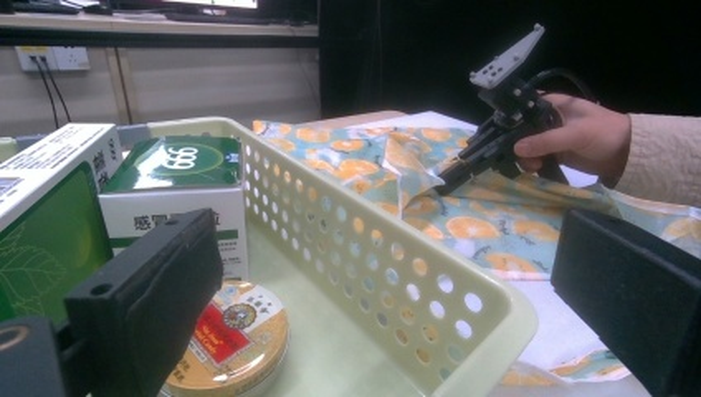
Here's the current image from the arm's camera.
> Give the pixel coordinates of any basket wall.
397,273
> Need depth of the tin from the camera. (Unit: inches)
7 inches
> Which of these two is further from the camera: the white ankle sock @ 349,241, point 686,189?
not in view
> Determine the distance from point 126,81 to point 85,225. (Unit: inches)
54 inches
> Less than 3 inches between the lens and point 17,296? True or false?
false
